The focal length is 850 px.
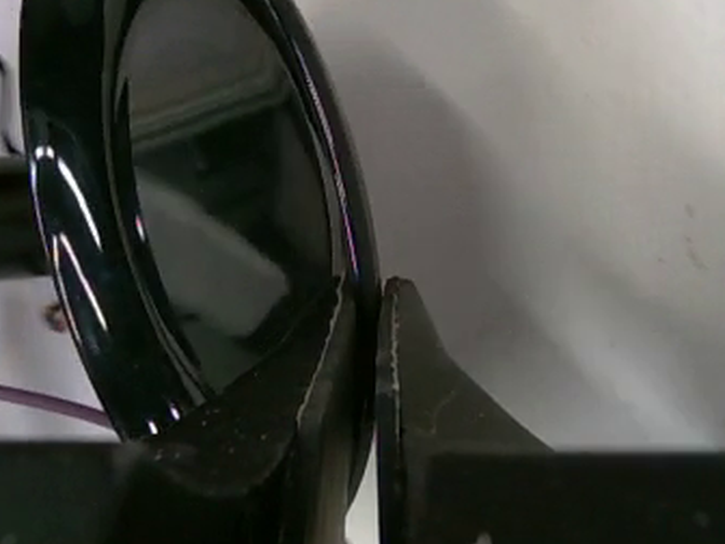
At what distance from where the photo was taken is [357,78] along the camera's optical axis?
245 millimetres

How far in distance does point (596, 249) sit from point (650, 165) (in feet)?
0.074

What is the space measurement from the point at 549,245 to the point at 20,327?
0.511 meters

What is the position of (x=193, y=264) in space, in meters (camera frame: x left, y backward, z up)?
(0.043, -0.220, 0.002)

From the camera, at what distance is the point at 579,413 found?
188 millimetres

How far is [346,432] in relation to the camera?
8.7 cm

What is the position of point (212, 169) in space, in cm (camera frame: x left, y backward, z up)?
(3.6, -20.5, 2.5)

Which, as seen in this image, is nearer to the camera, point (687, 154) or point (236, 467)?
point (236, 467)

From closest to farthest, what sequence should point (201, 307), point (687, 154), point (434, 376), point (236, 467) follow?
point (236, 467), point (434, 376), point (687, 154), point (201, 307)

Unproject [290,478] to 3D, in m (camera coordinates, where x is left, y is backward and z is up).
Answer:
(0.005, -0.067, -0.016)

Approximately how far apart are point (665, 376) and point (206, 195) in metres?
0.115

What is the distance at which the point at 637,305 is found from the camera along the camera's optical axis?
0.172 meters

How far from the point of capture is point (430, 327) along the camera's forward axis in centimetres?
11.8

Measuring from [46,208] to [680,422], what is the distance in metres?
0.177

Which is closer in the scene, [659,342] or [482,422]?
[482,422]

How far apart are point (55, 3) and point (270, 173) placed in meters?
0.077

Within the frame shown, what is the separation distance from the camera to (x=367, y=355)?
0.348ft

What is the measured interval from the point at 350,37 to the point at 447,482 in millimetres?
227

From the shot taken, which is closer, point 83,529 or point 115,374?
point 83,529

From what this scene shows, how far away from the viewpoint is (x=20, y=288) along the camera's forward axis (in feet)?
1.983

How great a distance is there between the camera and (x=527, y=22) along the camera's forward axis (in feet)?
0.618

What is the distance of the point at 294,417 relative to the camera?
0.086 metres

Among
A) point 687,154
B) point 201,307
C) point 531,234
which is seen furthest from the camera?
point 201,307
